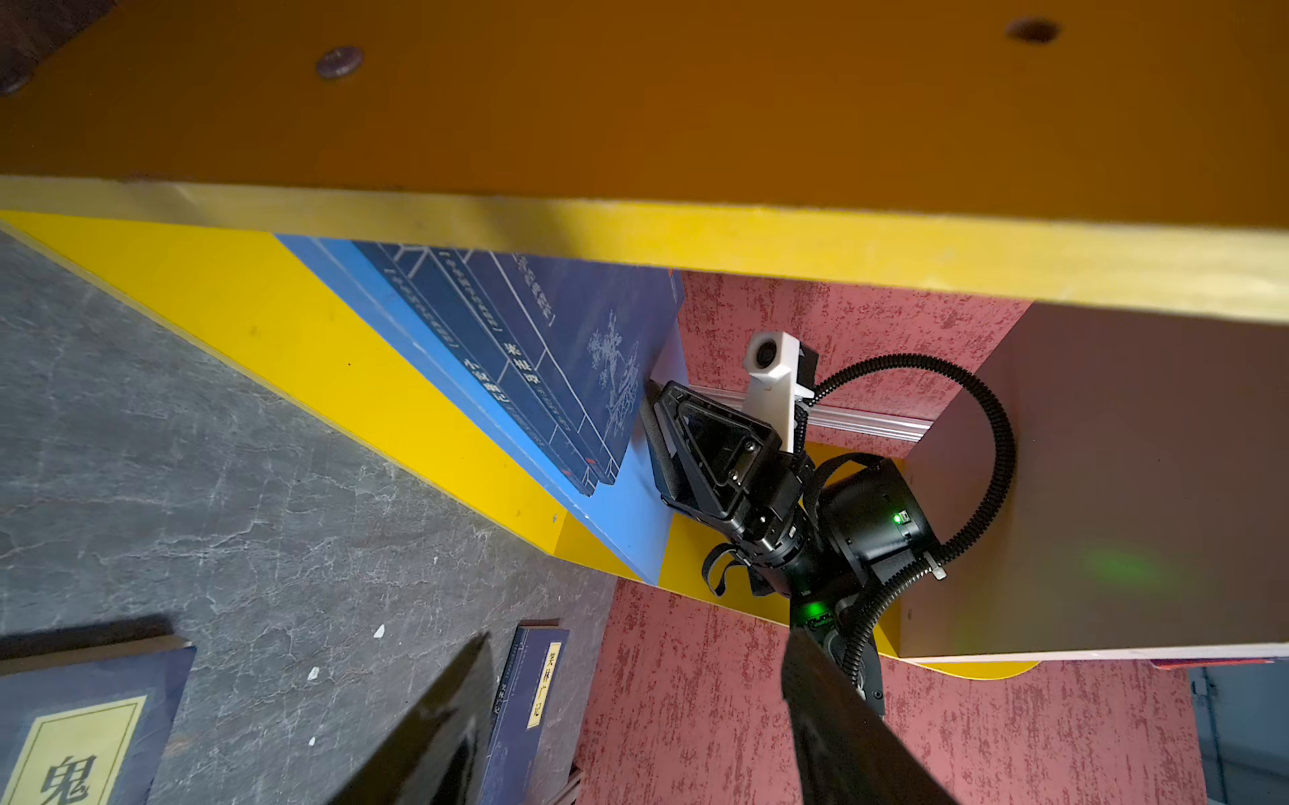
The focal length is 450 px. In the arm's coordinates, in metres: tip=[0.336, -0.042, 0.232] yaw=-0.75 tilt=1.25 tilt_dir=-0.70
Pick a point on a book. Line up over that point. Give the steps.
Book: at (114, 706)
Spot straight below the gripper: (21, 470)
Gap right in the image ≈ -0.014 m (measured in the arm's xy plane; from this camera angle, the point appears right of the landing spot)
Gap up in the image ≈ -0.091 m
Image right, in the arm's axes = (cos(yaw), sin(yaw)) = (cos(-0.75), sin(-0.75)) = (0.732, -0.682)
Image up, in the arm's axes = (-sin(yaw), cos(yaw)) = (0.682, 0.732)
Move = gap right * image right + gap up * image up = -0.014 * (0.732, -0.682) + (-0.091) * (0.682, 0.732) = (-0.072, -0.057) m
Goal = tip + move = (0.336, -0.042) + (-0.072, -0.057) = (0.264, -0.099) m
Distance to move = sqrt((-0.072)^2 + (-0.057)^2) = 0.092 m
Lined up already (within 0.02 m)? 0.092 >= 0.02, so no
